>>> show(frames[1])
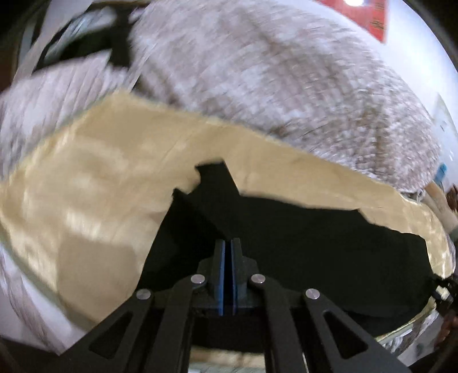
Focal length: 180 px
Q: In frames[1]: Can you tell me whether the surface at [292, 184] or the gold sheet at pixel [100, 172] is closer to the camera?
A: The gold sheet at pixel [100, 172]
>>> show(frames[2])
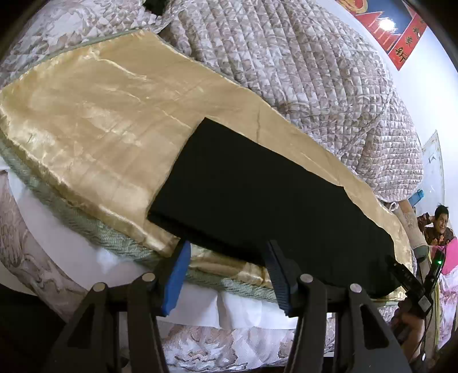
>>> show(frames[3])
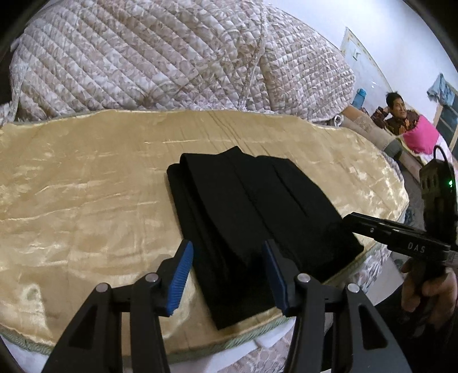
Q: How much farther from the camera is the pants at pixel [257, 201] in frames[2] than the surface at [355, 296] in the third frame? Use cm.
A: 11.5cm
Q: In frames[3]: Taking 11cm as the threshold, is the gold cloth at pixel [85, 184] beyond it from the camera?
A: Yes
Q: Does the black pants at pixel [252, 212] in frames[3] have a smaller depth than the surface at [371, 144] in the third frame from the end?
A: Yes
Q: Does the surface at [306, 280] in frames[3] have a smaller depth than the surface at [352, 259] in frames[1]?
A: Yes
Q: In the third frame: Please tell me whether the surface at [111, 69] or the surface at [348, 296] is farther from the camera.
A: The surface at [111, 69]
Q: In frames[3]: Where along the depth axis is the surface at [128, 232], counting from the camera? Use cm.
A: About 14.9cm
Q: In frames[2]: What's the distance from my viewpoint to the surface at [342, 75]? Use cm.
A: About 35.5cm
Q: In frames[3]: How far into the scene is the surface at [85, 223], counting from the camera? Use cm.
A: About 14.0cm
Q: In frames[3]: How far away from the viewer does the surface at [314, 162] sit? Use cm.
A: About 34.6cm
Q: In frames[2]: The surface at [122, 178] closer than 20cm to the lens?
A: Yes
